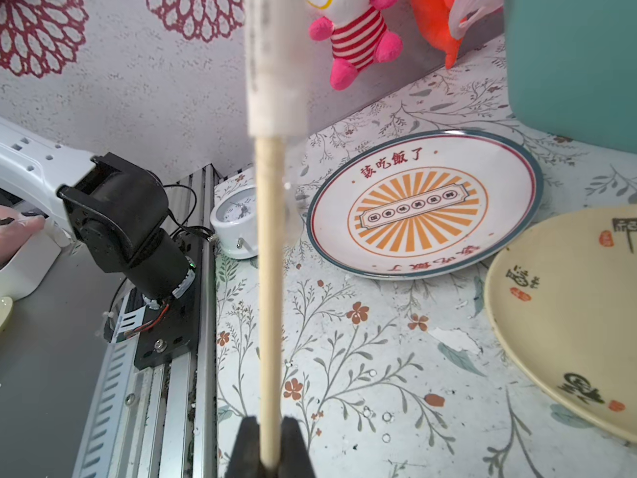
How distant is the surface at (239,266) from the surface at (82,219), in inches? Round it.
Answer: My estimate is 7 in.
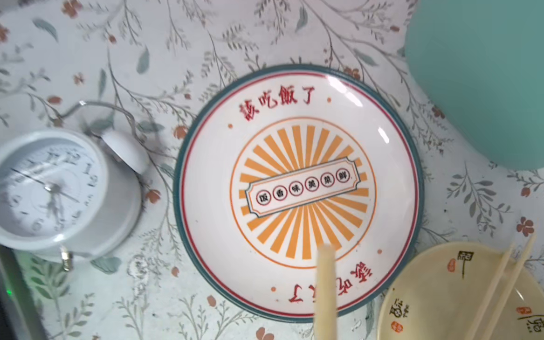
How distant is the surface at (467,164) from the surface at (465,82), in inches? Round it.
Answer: My estimate is 3 in.
